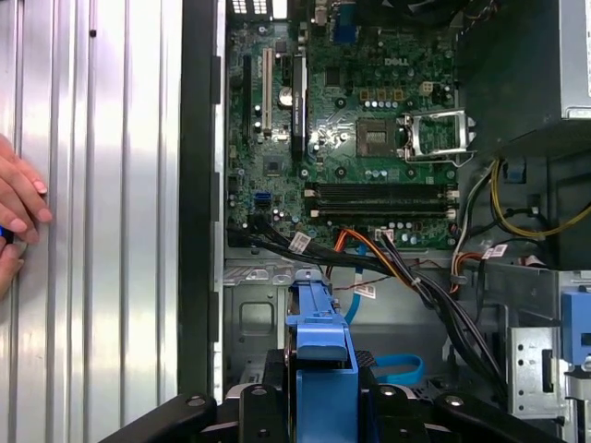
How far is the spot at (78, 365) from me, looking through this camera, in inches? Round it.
16 inches
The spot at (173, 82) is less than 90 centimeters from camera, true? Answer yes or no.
yes
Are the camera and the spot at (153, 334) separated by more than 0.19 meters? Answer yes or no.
yes
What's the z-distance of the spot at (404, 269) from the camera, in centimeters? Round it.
33 centimeters
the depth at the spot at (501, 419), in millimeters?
101 millimeters
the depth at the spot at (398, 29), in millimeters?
397 millimeters
